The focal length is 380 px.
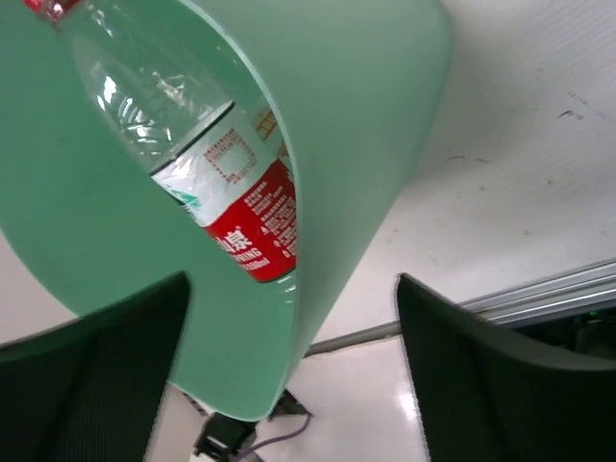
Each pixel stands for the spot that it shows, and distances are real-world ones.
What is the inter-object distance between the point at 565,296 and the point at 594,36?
0.220 metres

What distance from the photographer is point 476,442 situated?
78mm

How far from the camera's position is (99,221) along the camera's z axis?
26.8 cm

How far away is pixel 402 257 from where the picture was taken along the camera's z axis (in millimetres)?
415

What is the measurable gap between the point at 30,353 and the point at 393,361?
49.3 centimetres

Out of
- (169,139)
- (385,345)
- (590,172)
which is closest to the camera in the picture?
(169,139)

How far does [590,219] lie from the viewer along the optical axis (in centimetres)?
30.1

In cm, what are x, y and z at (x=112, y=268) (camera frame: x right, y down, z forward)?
(-14.1, 2.2, 27.0)

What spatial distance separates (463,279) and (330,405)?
38.0 centimetres

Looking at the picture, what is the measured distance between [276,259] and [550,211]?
0.798ft

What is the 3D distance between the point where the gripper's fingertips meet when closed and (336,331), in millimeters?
413

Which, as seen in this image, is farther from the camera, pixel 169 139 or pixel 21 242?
pixel 21 242

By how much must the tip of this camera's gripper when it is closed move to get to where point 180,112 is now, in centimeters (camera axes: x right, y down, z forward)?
(-6.1, -8.2, 4.8)

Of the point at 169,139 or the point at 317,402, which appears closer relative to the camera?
the point at 169,139

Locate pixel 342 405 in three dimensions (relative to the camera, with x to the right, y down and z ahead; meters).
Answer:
(0.057, 0.285, 0.633)

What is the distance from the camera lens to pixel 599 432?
50mm

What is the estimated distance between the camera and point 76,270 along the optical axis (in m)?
0.260

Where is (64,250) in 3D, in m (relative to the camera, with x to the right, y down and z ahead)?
(-0.168, 0.010, 0.257)

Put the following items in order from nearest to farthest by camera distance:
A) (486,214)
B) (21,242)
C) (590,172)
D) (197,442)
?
(21,242)
(590,172)
(486,214)
(197,442)

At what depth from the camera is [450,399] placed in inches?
3.61

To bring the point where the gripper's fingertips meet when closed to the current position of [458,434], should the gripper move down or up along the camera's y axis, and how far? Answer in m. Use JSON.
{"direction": "down", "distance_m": 0.030}

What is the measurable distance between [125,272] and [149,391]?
0.183 meters

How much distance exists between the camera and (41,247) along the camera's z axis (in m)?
0.249

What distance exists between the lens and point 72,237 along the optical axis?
0.259m

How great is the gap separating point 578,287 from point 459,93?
0.670 ft

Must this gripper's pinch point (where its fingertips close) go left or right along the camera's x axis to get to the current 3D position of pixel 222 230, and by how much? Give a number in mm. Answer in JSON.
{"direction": "left", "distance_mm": 41}

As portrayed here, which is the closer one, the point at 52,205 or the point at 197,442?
the point at 52,205
